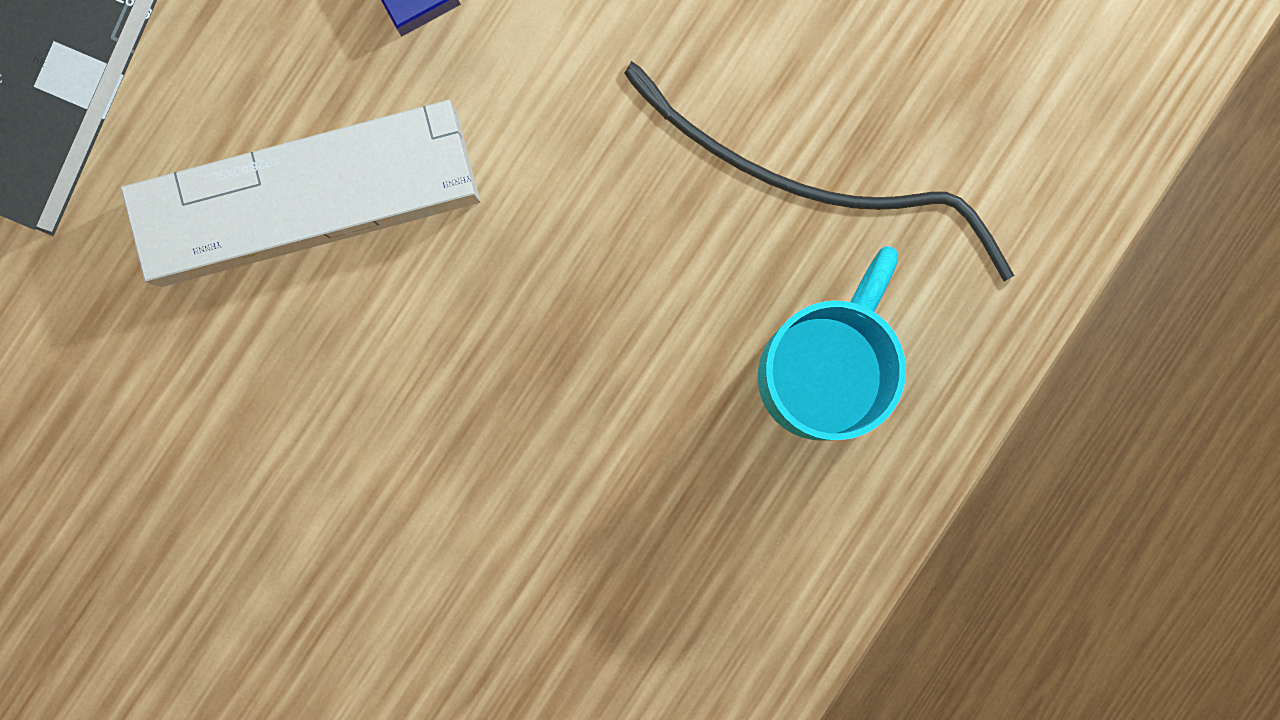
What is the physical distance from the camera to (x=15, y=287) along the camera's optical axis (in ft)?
3.45

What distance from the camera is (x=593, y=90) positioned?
1.05 m

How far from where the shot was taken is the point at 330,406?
1045 millimetres

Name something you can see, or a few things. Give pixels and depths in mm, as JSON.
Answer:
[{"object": "mug", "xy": [836, 363], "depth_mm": 1039}]

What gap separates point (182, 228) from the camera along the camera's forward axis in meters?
1.01

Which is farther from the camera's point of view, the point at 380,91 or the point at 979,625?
the point at 979,625

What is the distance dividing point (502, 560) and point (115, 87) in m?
0.32

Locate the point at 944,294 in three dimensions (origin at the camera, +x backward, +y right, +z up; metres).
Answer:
(-1.044, 0.158, 0.034)

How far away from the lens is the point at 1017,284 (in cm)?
104.3

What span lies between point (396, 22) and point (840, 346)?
0.28 meters

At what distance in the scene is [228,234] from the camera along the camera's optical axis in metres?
1.01

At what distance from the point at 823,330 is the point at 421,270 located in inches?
8.33

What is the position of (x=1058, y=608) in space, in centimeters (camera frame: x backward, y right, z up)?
(-172.5, 35.9, -21.3)

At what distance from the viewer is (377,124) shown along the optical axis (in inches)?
39.93

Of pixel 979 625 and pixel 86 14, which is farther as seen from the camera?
pixel 979 625

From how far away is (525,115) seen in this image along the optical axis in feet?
3.45

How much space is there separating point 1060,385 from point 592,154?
2.614 feet
